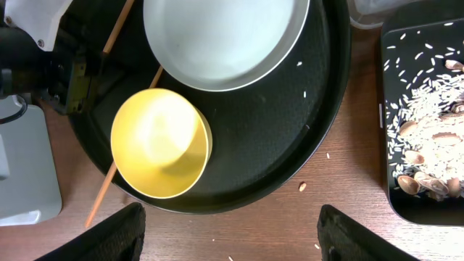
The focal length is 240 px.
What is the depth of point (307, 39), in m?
0.25
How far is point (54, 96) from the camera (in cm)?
22.6
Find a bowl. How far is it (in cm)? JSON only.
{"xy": [162, 140], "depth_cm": 30.2}
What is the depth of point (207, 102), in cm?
28.6
